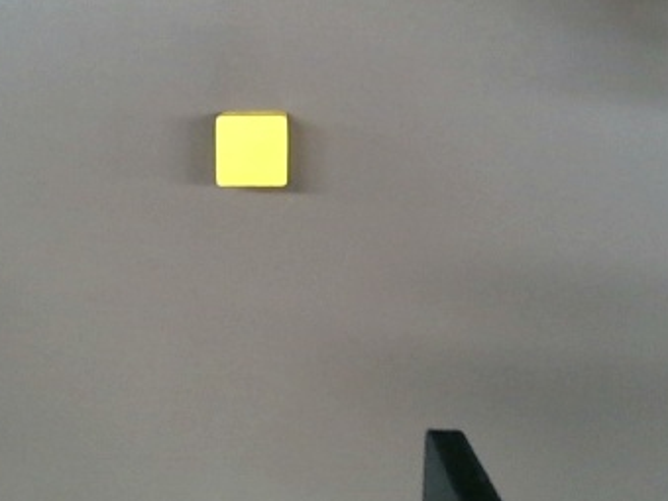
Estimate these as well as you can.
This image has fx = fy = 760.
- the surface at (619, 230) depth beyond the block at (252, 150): 3.1in
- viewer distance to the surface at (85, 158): 22.0in
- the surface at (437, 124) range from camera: 22.4in
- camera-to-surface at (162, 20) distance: 21.1in
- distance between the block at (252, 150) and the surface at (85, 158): 5.5in
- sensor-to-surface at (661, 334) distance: 24.4in
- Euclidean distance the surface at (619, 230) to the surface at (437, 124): 6.3in
